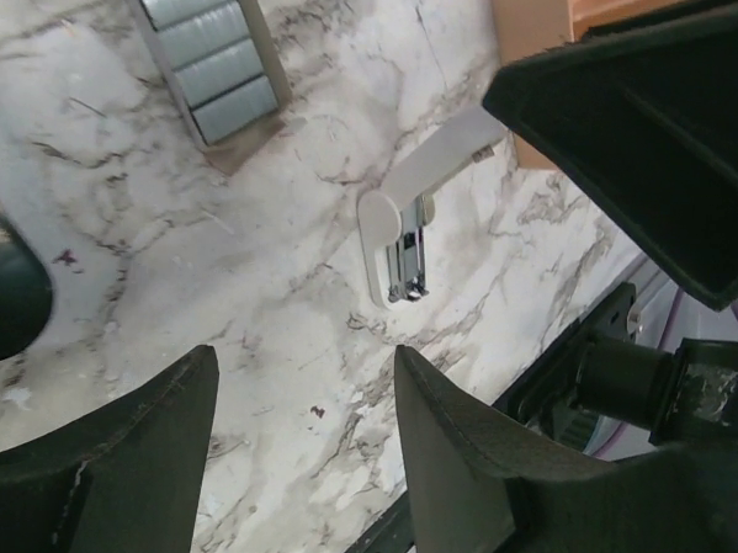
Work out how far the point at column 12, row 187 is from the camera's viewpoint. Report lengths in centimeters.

15.2 centimeters

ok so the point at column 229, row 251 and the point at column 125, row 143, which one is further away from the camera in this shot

the point at column 229, row 251

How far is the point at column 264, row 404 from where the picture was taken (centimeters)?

23.3 centimeters

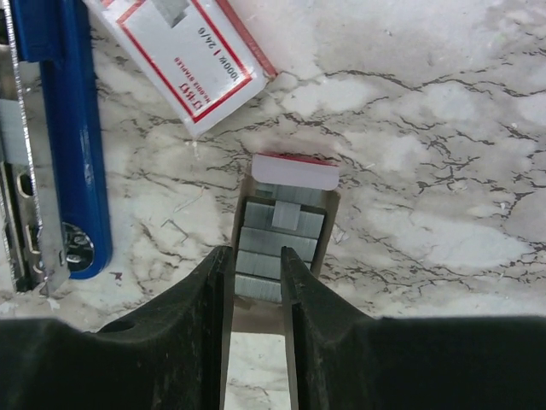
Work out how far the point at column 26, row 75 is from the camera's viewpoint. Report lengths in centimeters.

12.4 centimeters

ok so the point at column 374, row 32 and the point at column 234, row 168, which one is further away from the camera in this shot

the point at column 234, row 168

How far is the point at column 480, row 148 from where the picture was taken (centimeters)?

15.1 centimeters

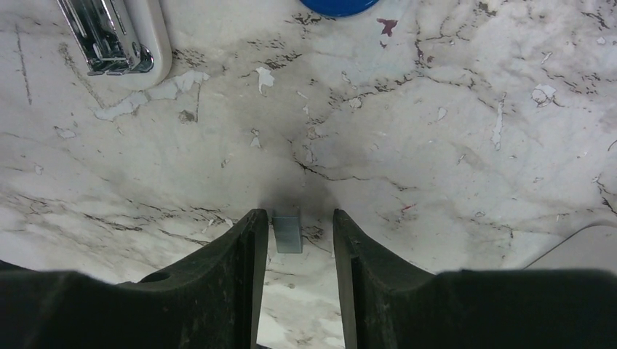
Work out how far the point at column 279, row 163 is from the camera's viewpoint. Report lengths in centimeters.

13.8 centimeters

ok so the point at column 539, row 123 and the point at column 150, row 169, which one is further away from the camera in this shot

the point at column 150, row 169

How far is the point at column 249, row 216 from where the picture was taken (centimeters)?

13.1 centimeters

